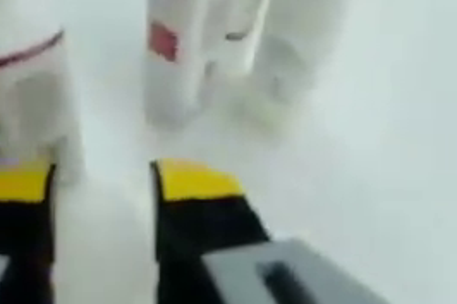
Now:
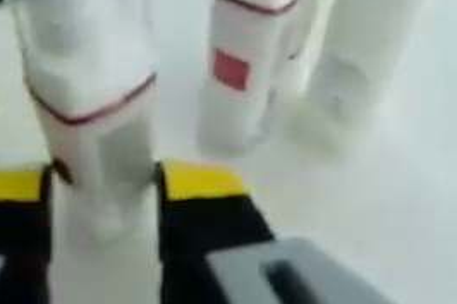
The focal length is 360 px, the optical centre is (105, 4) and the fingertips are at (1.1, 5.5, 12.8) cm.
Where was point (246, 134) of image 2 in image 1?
[184, 106]
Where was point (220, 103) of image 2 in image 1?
[160, 76]
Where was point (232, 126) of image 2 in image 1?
[172, 97]
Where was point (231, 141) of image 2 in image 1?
[173, 113]
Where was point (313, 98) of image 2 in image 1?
[256, 79]
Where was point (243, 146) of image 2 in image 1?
[183, 118]
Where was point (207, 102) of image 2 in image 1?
[149, 74]
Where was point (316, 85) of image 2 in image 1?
[259, 66]
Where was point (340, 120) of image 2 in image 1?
[279, 100]
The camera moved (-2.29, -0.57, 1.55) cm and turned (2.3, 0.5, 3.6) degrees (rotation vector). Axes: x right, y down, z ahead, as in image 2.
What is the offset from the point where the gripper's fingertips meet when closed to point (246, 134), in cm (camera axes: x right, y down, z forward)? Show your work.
In image 1: (184, 106)
Lens distortion: too large to triangulate
Depth ≈ 13.5 cm
Right of the camera ≈ 5.9 cm
Down from the camera ≈ 5.4 cm
Offset = (right, down, depth) − fingertips = (5.9, 5.4, 13.5) − (1.1, 5.5, 12.8) = (4.8, -0.1, 0.7) cm
Would the fingertips close on that exact spot? maybe
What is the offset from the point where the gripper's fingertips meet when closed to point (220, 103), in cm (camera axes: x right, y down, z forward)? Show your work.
In image 1: (160, 76)
Lens distortion: too large to triangulate
Depth ≈ 13.9 cm
Right of the camera ≈ 4.8 cm
Down from the camera ≈ 4.1 cm
Offset = (right, down, depth) − fingertips = (4.8, 4.1, 13.9) − (1.1, 5.5, 12.8) = (3.7, -1.4, 1.1) cm
Would the fingertips close on that exact spot? maybe
